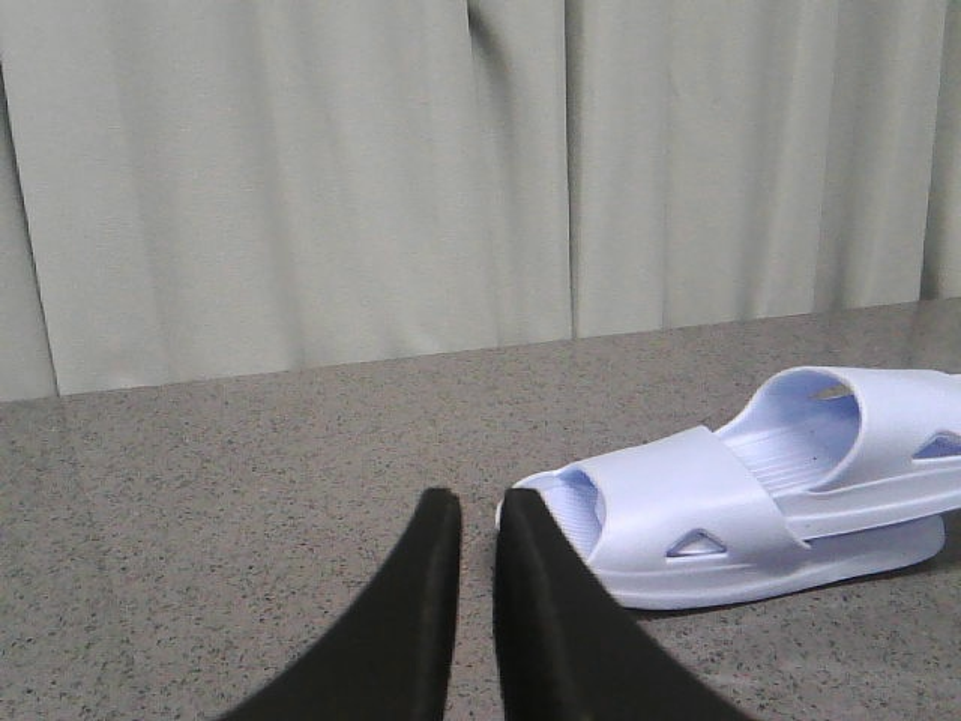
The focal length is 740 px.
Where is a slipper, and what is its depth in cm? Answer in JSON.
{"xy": [826, 487], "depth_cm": 33.1}
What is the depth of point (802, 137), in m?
0.680
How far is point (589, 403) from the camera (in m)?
0.565
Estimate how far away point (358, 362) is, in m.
0.644
